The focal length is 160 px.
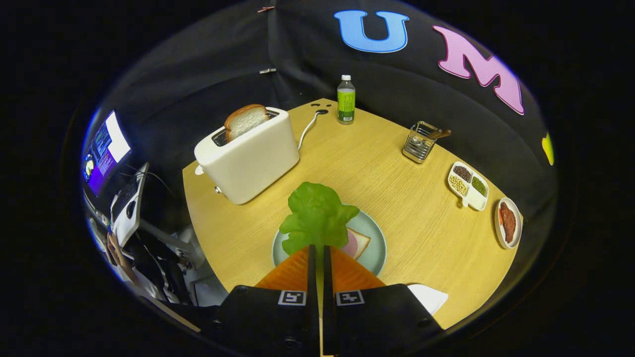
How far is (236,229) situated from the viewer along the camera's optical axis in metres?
0.309

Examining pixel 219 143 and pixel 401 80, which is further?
pixel 401 80

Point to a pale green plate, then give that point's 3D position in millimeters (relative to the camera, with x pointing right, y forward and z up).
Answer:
(377, 248), at (98, 256, -128)

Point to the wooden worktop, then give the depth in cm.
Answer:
(397, 198), 34.2 cm

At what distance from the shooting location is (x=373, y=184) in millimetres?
371

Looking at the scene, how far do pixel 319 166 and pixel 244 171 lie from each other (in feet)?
0.631

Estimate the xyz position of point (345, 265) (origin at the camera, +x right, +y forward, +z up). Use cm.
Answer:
(1.8, 11.1, -7.1)

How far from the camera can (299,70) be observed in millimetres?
705

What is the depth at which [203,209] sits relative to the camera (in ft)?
1.129

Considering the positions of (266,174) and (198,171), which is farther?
(198,171)

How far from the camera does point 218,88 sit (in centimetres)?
59.5

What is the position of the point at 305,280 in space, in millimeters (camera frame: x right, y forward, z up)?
(-10, 87, -71)

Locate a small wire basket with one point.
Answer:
[420,142]

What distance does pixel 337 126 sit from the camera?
54.6 cm

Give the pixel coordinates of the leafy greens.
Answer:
(318, 218)

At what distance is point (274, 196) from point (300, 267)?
0.910 ft

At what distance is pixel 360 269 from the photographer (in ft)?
0.335

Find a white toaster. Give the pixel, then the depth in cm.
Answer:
(247, 158), 28.1 cm

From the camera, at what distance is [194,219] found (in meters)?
0.326

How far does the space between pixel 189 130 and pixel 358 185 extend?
917mm

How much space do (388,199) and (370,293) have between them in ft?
1.001

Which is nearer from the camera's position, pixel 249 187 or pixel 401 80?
pixel 249 187

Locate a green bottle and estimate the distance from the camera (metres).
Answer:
(346, 99), 0.461 metres
